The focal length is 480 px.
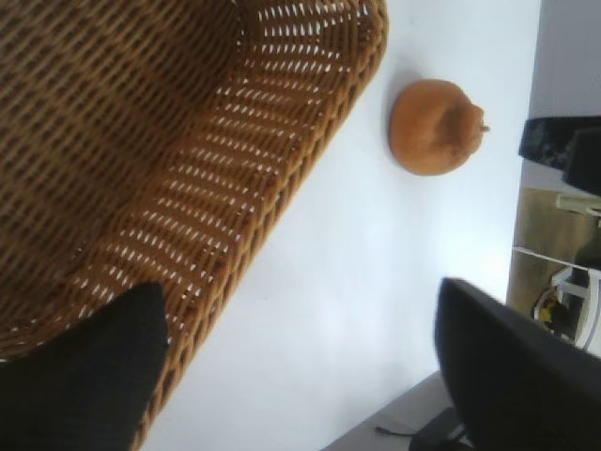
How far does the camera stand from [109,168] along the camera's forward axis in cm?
25.3

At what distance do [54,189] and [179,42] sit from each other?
0.329 feet

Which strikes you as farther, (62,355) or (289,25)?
(289,25)

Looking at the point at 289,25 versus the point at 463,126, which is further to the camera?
the point at 463,126

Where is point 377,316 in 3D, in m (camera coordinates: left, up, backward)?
(-0.070, -0.102, -0.482)

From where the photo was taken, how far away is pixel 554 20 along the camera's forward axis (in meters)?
0.65

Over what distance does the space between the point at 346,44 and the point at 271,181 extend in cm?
9.0

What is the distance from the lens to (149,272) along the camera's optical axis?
0.776 ft

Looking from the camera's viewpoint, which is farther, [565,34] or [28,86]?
[565,34]

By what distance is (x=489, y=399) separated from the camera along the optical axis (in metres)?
0.09

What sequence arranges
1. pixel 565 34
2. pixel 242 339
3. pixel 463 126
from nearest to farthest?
pixel 242 339 → pixel 463 126 → pixel 565 34

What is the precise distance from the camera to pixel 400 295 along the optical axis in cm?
50.3

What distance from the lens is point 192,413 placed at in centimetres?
34.6

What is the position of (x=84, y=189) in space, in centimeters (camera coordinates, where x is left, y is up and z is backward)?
(11.2, 1.2, -24.6)

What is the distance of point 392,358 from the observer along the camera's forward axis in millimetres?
516

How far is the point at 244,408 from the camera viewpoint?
0.38 m

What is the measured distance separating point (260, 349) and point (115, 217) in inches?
6.84

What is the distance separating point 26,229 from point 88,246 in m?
0.03

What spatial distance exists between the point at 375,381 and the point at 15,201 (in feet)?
1.27

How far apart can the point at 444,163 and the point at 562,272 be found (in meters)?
2.97

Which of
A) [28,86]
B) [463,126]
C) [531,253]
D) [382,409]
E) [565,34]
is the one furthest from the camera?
[531,253]

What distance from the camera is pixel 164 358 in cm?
12.1

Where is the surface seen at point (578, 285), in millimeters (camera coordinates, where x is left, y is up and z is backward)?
(-1612, -428, -2894)
